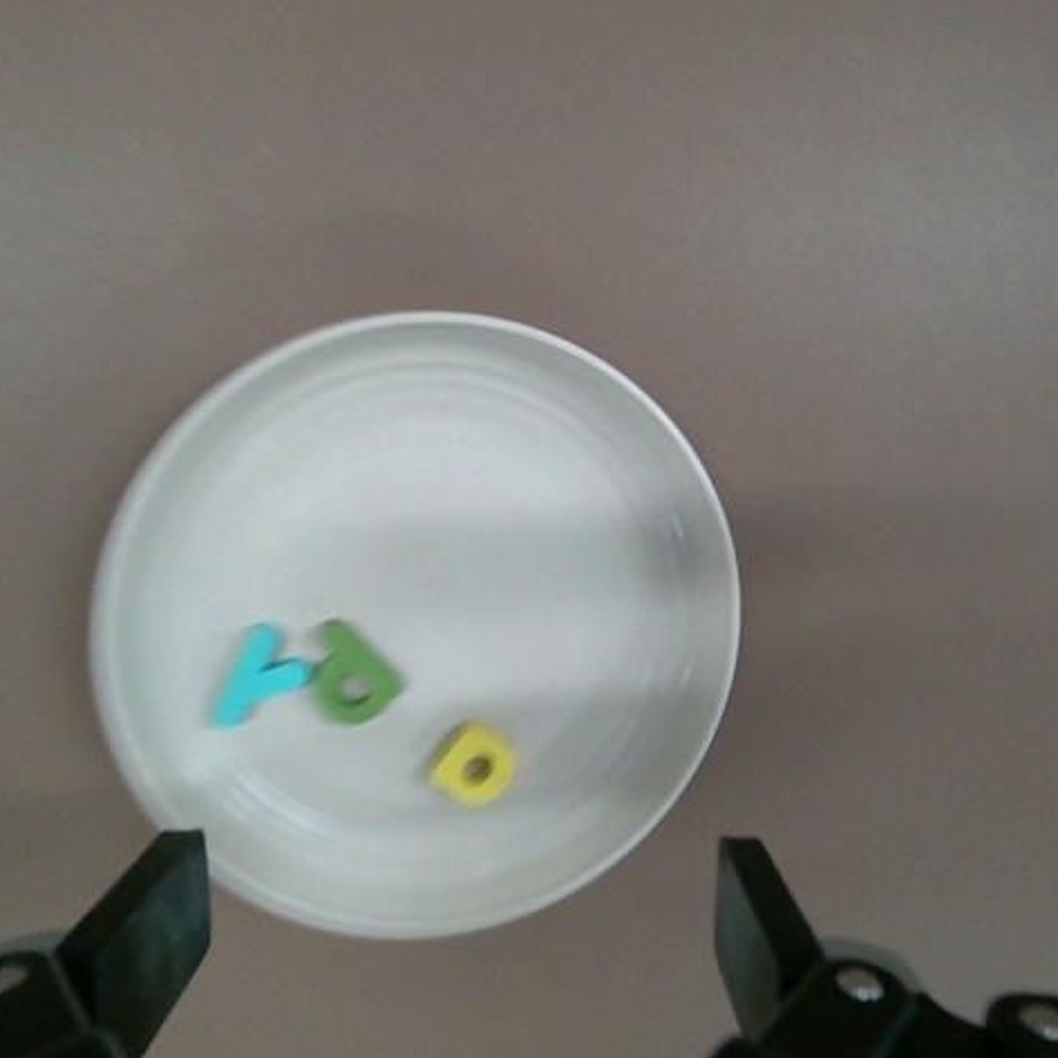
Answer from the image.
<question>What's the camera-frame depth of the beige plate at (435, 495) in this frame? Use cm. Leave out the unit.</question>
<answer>28.0</answer>
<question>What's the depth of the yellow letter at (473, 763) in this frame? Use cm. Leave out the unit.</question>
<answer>29.9</answer>
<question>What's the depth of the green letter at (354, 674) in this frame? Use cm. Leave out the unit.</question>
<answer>28.3</answer>
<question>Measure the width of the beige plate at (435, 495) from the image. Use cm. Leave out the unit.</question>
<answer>20.0</answer>
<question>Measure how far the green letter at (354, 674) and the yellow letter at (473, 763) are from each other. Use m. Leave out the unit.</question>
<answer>0.053</answer>
